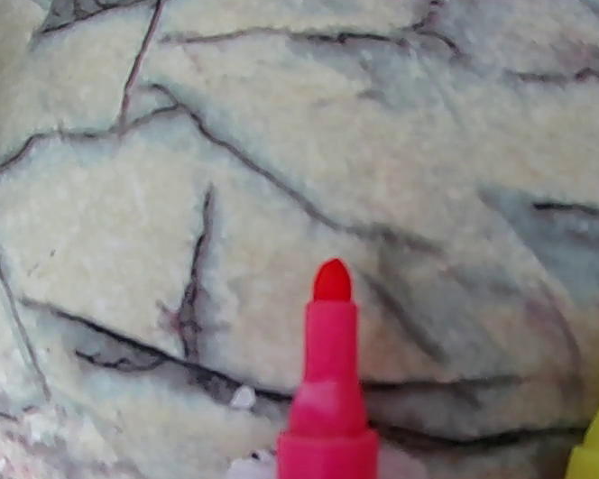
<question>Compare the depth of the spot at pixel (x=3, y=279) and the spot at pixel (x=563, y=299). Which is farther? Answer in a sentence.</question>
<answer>It's the spot at pixel (x=3, y=279).</answer>
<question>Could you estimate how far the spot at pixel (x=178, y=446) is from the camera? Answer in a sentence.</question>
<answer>It's roughly 4 in from the lens.</answer>
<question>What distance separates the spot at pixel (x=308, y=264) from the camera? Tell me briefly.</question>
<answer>Estimated at 4 in.</answer>
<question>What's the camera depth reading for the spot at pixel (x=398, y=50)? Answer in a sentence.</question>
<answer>I'd estimate 4 in.</answer>
